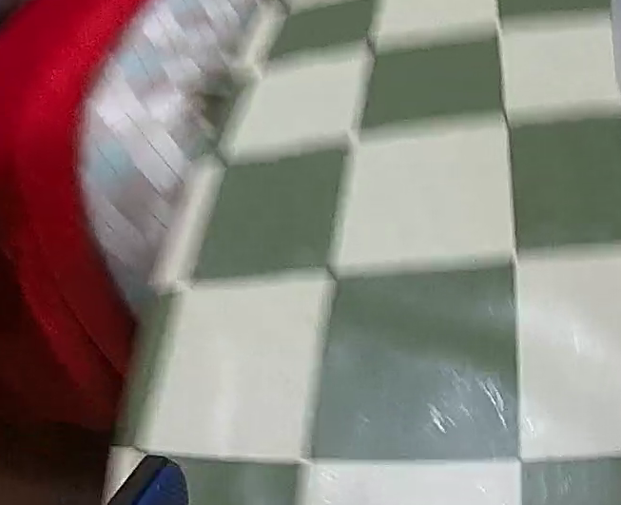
1. Where along the depth axis is pixel (294, 310), counting from the camera?
Approximately 23.5 centimetres
2. Estimate the distance that separates pixel (584, 289) and pixel (110, 93).
Approximately 31.6 centimetres
3. depth of pixel (110, 93)
Approximately 36.8 centimetres
